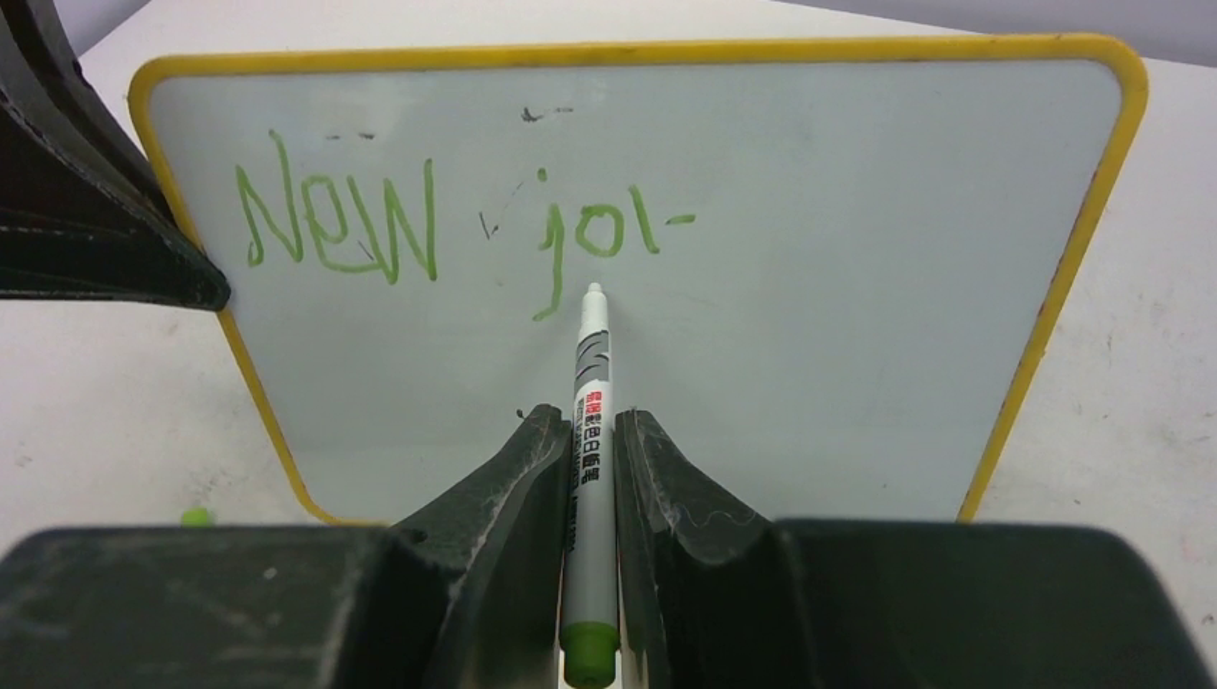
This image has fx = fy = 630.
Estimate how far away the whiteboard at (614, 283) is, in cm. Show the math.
Physical span ≈ 29.4 cm
Edges: (233, 289), (1073, 277)
Span in the image = √((1073 − 233)² + (289 − 277)²) = 840 px
Distance = focal length × physical span / span in the image = 630 × 29.4 / 840 = 22.1 cm
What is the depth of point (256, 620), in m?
0.029
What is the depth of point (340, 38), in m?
0.559
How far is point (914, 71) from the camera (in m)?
0.171
